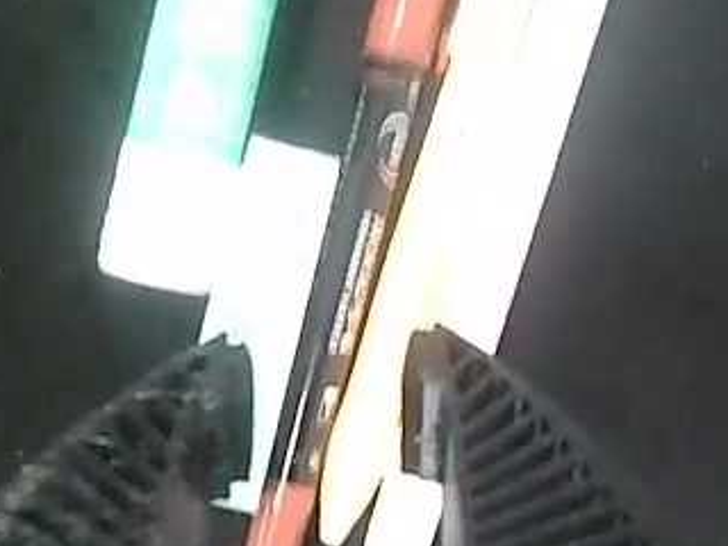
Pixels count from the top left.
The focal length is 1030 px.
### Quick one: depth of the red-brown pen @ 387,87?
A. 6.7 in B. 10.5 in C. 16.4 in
A

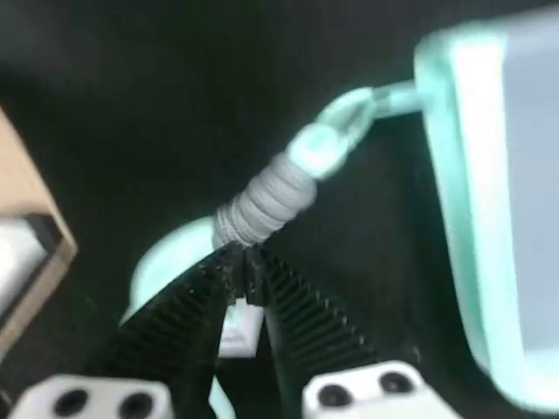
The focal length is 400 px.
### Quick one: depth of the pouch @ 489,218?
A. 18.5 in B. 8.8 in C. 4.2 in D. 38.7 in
C

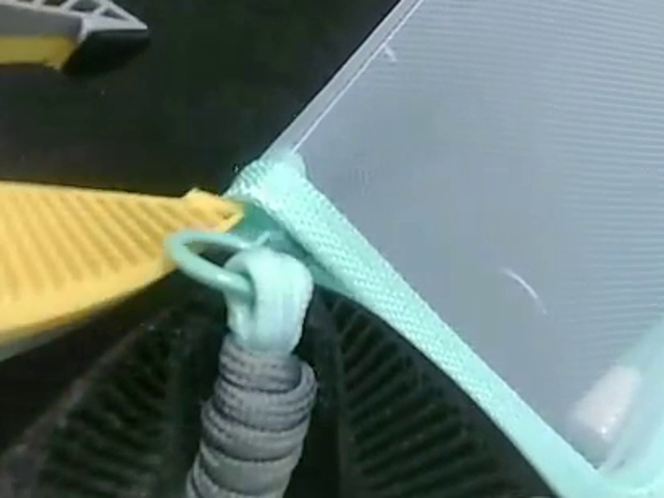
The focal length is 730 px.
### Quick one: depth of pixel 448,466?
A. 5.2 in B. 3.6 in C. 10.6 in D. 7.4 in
B

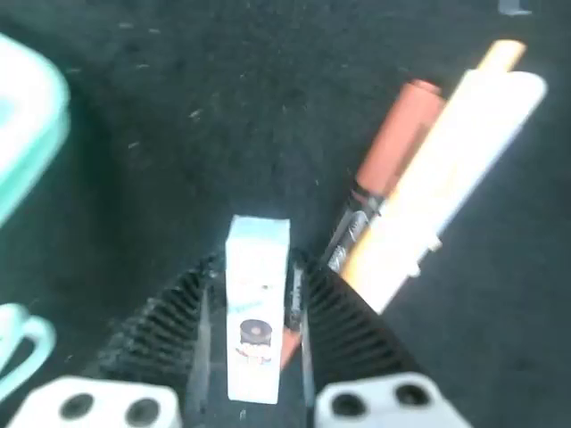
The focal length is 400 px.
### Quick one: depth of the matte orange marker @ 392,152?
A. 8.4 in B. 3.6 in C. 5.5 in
C

